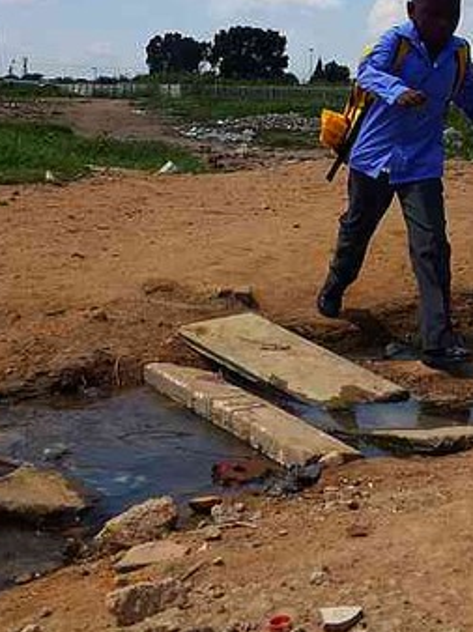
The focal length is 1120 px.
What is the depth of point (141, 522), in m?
3.514
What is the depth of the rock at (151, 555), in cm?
310.9
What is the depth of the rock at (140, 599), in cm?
269.7
